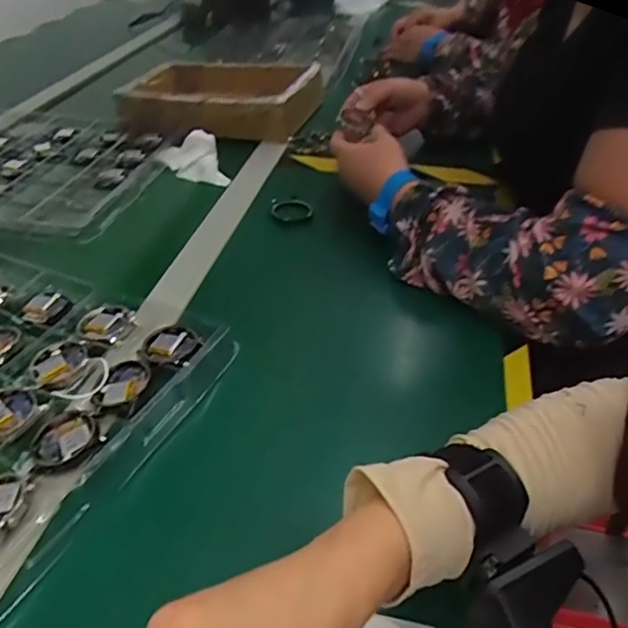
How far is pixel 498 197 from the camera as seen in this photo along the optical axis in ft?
2.463

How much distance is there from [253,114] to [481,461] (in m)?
0.657

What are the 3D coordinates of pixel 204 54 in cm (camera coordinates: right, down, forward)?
(-26.3, -62.3, 141.5)

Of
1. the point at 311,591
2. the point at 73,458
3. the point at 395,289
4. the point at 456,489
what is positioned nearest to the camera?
the point at 311,591

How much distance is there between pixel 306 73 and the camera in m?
0.871

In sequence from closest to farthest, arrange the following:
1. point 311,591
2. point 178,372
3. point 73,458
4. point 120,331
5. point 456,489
point 311,591 → point 456,489 → point 73,458 → point 178,372 → point 120,331

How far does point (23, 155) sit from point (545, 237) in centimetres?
68.4

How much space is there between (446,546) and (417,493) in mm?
28

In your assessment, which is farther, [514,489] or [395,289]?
[395,289]

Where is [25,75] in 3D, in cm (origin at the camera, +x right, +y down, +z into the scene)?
(-58.8, -48.6, 119.9)

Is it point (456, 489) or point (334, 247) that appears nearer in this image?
point (456, 489)

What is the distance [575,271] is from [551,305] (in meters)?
0.033

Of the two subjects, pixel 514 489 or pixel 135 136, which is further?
pixel 135 136

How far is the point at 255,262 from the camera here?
26.36 inches

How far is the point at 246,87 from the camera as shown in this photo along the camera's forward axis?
952 mm

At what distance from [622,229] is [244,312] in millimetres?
420

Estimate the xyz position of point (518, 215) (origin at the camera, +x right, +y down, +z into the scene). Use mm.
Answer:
(176, -85, 508)

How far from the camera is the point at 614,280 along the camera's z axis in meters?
0.441

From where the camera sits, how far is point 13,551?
34.8cm

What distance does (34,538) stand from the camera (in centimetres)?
35.5

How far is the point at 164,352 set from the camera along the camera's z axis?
18.75 inches

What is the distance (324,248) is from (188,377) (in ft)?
0.856

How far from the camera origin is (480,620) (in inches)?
10.19
